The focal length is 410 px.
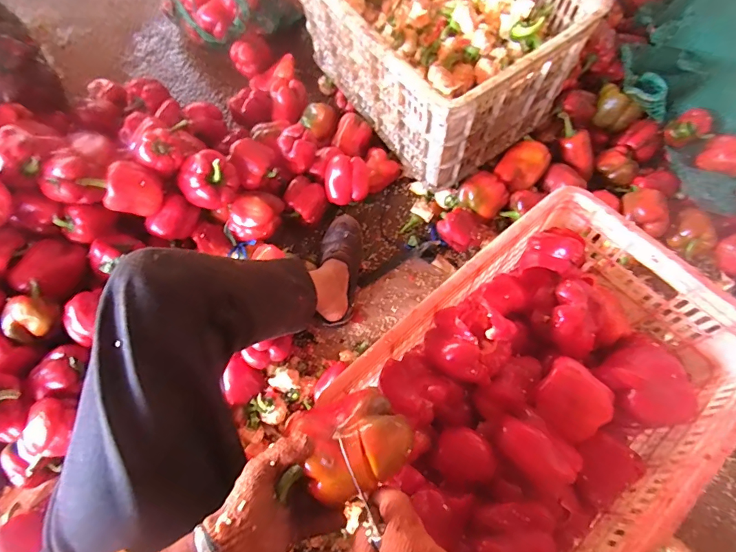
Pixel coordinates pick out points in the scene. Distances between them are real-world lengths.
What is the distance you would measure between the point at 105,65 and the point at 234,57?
422 mm

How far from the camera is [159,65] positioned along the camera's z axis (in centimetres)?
116.6

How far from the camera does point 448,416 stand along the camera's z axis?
1.747 feet

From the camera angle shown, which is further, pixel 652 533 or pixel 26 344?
pixel 26 344

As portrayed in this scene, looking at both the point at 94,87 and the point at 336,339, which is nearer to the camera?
the point at 336,339

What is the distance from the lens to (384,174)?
915 millimetres

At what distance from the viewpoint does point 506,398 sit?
1.856ft

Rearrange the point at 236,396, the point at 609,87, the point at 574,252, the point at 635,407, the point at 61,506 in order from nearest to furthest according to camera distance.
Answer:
the point at 61,506 → the point at 635,407 → the point at 574,252 → the point at 236,396 → the point at 609,87

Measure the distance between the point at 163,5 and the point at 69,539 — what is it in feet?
4.300

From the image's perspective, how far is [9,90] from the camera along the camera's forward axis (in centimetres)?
96.1

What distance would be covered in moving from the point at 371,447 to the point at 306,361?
410mm

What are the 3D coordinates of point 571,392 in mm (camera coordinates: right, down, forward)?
(261, 149, 529)

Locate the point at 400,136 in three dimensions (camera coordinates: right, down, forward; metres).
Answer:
(0.068, -0.291, 0.863)

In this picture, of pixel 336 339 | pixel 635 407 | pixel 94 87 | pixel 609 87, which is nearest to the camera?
pixel 635 407

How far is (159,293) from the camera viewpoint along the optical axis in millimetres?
409

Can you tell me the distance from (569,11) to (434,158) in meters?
0.346

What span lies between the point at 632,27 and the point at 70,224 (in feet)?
4.340

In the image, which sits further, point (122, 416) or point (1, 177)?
point (1, 177)

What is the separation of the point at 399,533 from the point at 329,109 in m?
0.883

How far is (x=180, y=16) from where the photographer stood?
1.161 meters

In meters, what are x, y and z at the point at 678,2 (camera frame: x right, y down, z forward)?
(0.760, -0.669, 1.013)

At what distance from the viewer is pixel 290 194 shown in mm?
879

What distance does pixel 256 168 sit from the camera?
0.834 metres
